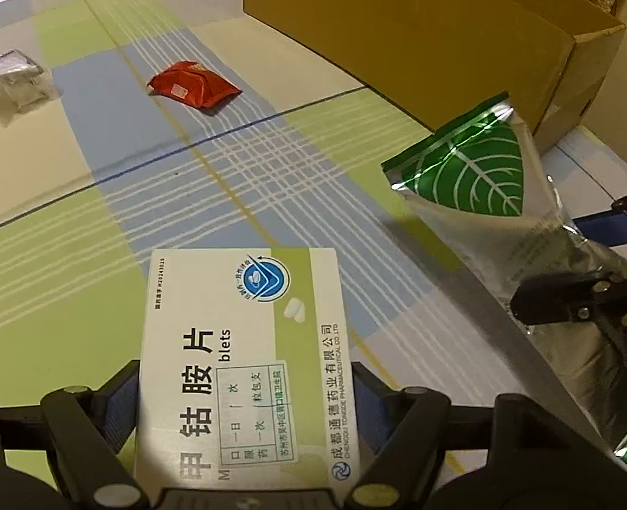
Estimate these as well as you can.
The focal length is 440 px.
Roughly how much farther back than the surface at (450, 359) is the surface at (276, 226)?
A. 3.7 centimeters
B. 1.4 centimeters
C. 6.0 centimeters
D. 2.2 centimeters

A.

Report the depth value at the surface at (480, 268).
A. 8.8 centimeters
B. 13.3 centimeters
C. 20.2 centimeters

C.

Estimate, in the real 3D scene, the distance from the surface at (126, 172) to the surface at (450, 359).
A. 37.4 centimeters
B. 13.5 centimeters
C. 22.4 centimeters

C.

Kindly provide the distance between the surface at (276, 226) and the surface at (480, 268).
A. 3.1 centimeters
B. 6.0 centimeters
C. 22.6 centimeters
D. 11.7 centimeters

D.

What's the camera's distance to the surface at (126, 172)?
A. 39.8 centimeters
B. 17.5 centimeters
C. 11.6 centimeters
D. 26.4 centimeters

D.

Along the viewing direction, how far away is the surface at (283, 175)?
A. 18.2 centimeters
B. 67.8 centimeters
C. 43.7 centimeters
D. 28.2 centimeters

D.

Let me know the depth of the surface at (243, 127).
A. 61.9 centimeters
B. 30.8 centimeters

B.

